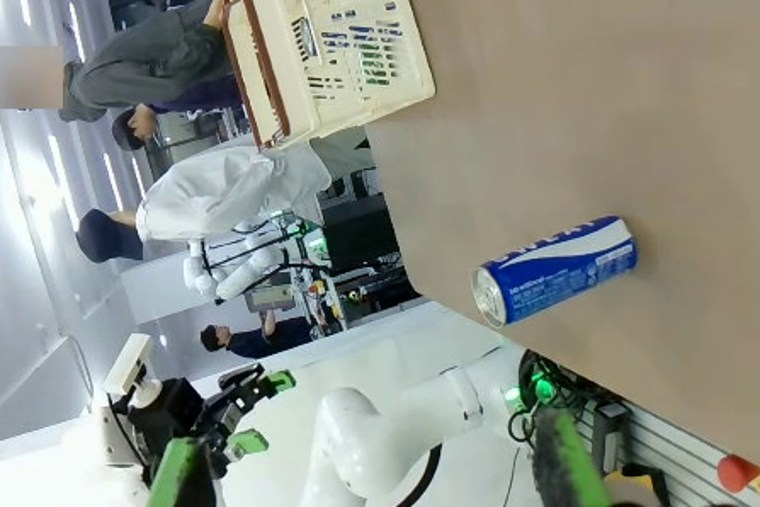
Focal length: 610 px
### How big is the can along its longest side (centimeters)?
14.0 cm

### For my lab report, what is the width of the can (centimeters)?
5.2 cm

### Is the can farther from the camera than the basket, or is it the other way around?
The basket

